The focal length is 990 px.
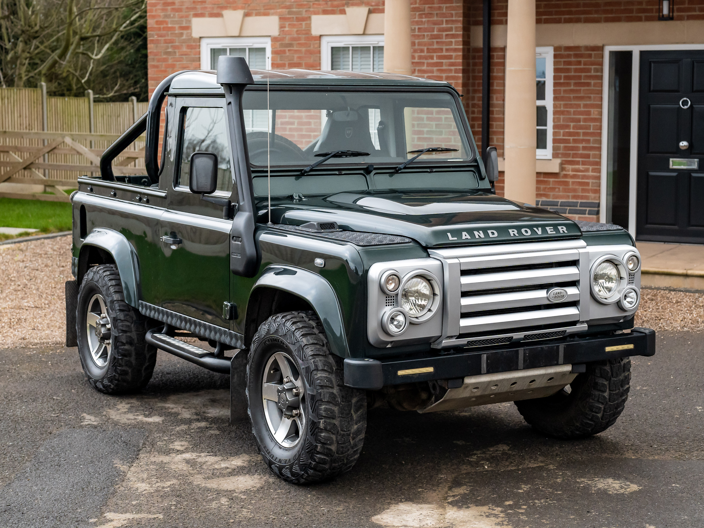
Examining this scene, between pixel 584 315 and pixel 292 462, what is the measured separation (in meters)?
1.62

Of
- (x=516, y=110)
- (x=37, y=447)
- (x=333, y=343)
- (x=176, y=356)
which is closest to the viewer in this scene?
(x=333, y=343)

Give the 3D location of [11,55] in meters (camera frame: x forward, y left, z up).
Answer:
(25.13, 8.67, 5.32)

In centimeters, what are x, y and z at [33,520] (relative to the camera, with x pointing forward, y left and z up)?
(445, 144, -116)

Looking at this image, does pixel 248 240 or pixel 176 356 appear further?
pixel 176 356

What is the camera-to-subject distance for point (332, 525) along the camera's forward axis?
4387mm

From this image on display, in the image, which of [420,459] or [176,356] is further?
[176,356]

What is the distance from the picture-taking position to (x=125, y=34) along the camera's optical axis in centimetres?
3171

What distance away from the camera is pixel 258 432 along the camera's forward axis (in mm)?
5086

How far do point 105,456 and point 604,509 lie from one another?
2.62 m

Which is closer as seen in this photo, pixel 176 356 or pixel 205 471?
pixel 205 471

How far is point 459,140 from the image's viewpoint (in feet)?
20.2

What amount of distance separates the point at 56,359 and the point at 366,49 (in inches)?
284

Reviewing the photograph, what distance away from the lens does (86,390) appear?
6.78 metres

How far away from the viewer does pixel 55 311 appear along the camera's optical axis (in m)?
9.65

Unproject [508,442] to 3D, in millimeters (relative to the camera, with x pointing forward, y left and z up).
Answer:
(5636, -895, -1023)

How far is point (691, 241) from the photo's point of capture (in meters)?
12.2

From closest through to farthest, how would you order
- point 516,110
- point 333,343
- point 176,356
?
point 333,343 < point 176,356 < point 516,110

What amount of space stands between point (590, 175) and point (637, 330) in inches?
302

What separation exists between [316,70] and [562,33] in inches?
274

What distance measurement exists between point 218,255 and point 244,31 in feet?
29.8

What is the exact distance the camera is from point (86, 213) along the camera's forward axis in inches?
275

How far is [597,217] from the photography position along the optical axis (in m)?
12.6
